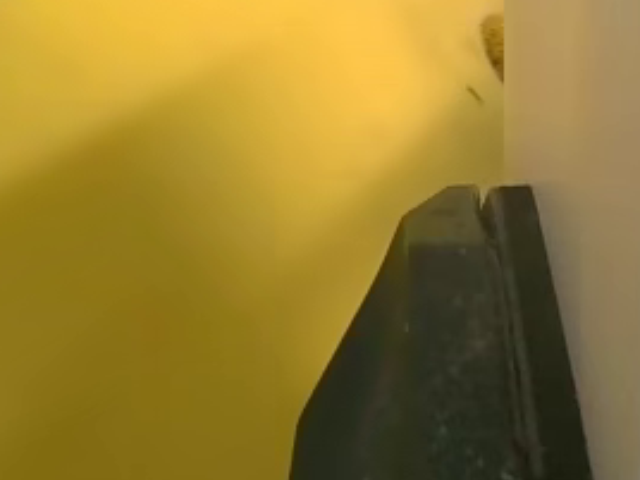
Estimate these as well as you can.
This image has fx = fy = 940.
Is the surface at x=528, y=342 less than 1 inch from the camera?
no
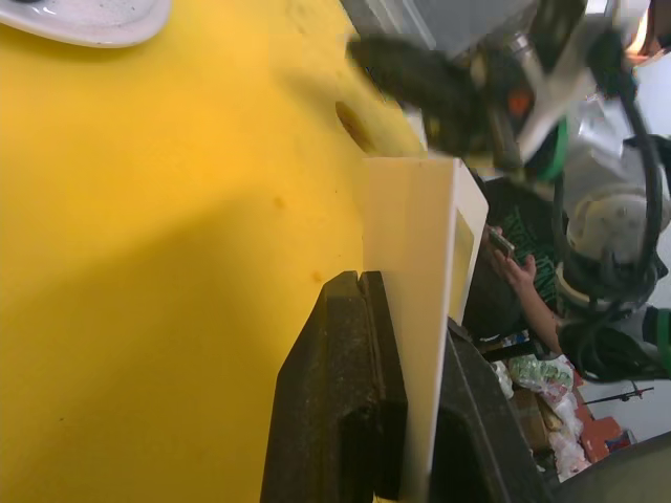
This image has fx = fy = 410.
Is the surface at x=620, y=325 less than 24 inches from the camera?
yes
